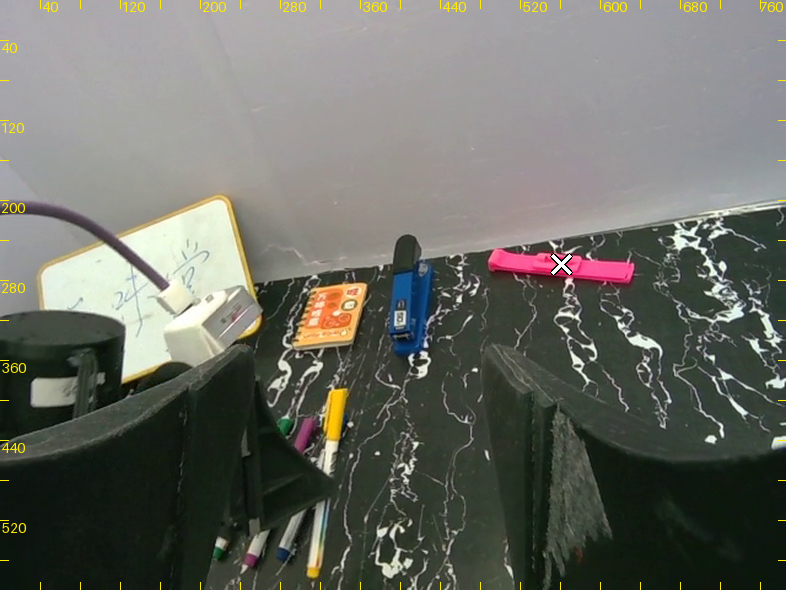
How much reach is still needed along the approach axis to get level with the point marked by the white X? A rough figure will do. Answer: 288 mm
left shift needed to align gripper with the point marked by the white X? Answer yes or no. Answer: no
